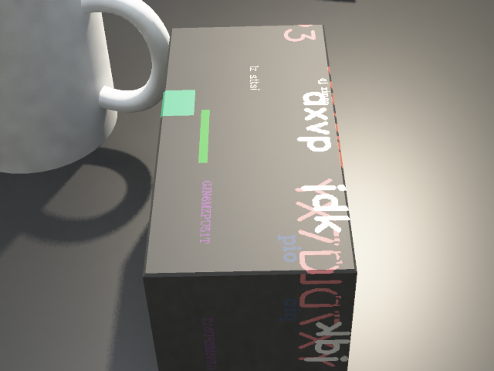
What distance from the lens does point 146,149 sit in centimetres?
38.6

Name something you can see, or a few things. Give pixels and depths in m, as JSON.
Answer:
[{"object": "mug", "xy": [66, 79], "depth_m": 0.352}]

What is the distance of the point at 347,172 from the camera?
0.371 metres

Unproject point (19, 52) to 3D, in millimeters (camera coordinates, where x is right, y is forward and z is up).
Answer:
(-92, 333, 53)

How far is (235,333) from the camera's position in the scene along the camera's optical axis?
0.253m

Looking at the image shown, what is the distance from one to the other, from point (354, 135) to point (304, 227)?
151mm

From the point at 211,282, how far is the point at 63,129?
15.7cm

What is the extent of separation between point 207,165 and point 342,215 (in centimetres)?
4.8

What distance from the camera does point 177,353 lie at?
260mm

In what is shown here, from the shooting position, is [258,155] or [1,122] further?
[1,122]

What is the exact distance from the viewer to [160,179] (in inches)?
10.37

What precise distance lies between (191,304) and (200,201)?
0.033m

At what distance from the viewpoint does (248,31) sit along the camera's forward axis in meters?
0.325

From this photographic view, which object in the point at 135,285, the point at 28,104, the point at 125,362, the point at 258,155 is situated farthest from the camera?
the point at 28,104

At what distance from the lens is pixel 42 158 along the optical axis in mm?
371

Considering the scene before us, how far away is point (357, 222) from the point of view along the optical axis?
34.8cm

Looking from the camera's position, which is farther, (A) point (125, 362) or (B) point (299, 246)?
(A) point (125, 362)

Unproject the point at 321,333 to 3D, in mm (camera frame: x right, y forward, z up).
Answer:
(23, 253, -45)
